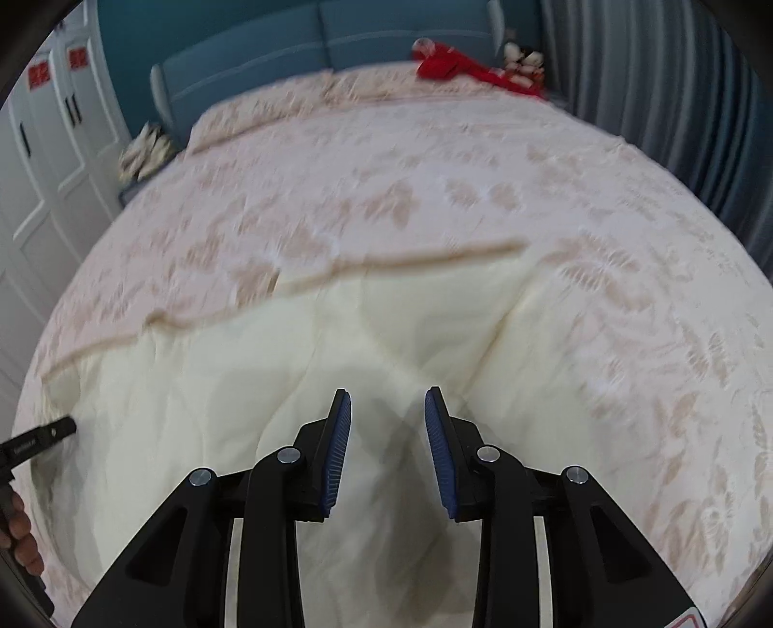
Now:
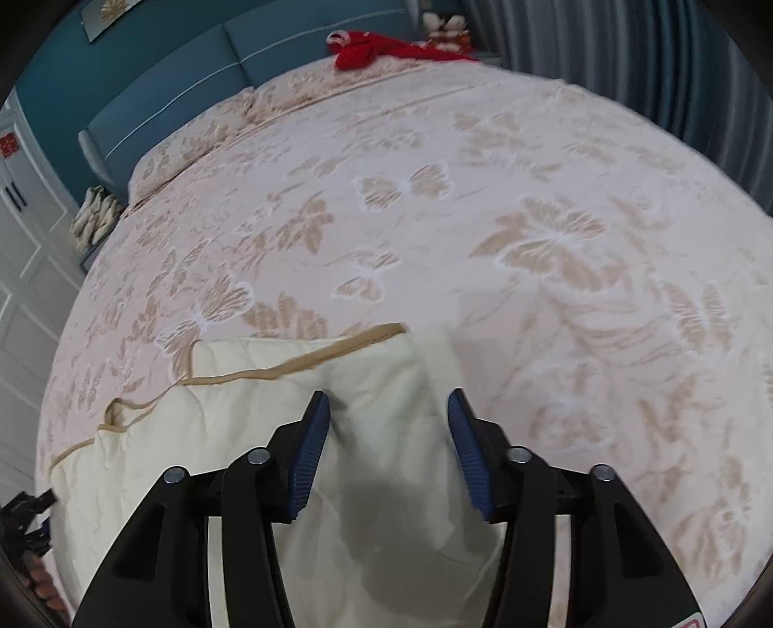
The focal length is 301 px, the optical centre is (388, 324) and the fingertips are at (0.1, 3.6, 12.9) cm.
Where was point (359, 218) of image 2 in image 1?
[444, 209]
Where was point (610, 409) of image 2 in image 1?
[630, 401]
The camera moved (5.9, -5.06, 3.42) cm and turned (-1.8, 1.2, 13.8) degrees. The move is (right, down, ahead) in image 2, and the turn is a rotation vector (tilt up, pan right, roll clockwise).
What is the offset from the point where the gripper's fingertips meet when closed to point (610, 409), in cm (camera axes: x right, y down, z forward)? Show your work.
In image 1: (630, 401)
Lens distortion: too large to triangulate
Depth by eye ≈ 15.4 cm
Right of the camera ≈ 14.8 cm
Down from the camera ≈ 5.7 cm
From the fingertips = (right, down, depth) - fingertips = (14.8, 5.7, 15.4) - (0.1, 3.6, 12.9) = (14.7, 2.1, 2.5) cm
Between the fingers? no
